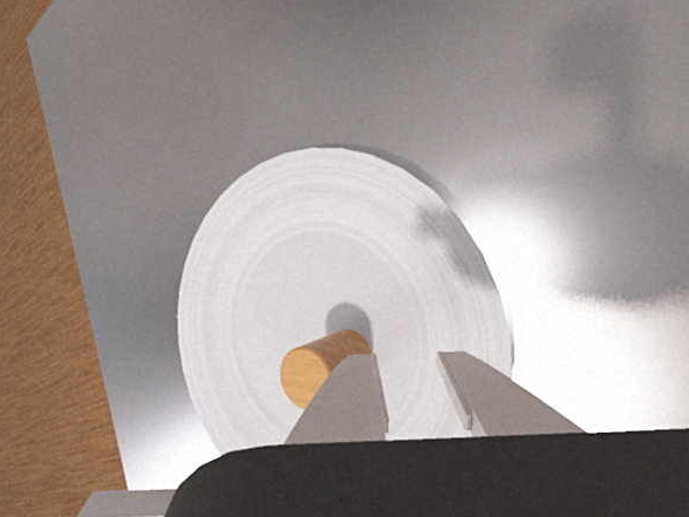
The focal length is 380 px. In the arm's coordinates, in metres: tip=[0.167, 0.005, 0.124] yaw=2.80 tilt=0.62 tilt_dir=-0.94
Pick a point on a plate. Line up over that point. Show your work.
Plate: at (323, 277)
Going straight down, the gripper lands at: (471, 307)
Offset right in the image ≈ -0.105 m
Offset up in the image ≈ 0.015 m
Image right, in the arm's axes = (cos(yaw), sin(yaw)) = (cos(2.80), sin(2.80)) = (-0.942, 0.335)
Image up, in the arm's axes = (-sin(yaw), cos(yaw)) = (-0.335, -0.942)
Move = offset right × image right + offset up × image up = -0.105 × (-0.942, 0.335) + 0.015 × (-0.335, -0.942) = (0.094, -0.049) m
Goal = tip + move = (0.167, 0.005) + (0.094, -0.049) = (0.261, -0.044) m
Length of the move = √(0.094² + (-0.049)²) = 0.106 m
Lined up before moving (within 0.02 m)? 0.106 ≥ 0.02, so no
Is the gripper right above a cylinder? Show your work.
Cylinder: at (318, 364)
Going straight down, the gripper lands at: (471, 307)
Offset right in the image ≈ -0.076 m
Offset up in the image ≈ -0.029 m
Image right, in the arm's axes = (cos(yaw), sin(yaw)) = (cos(2.80), sin(2.80)) = (-0.942, 0.335)
Image up, in the arm's axes = (-sin(yaw), cos(yaw)) = (-0.335, -0.942)
Move = offset right × image right + offset up × image up = -0.076 × (-0.942, 0.335) + (-0.029) × (-0.335, -0.942) = (0.081, 0.002) m
Goal = tip + move = (0.167, 0.005) + (0.081, 0.002) = (0.248, 0.007) m
Length of the move = √(0.081² + 0.002²) = 0.081 m
Lined up (within 0.02 m)? 0.081 ≥ 0.02, so no
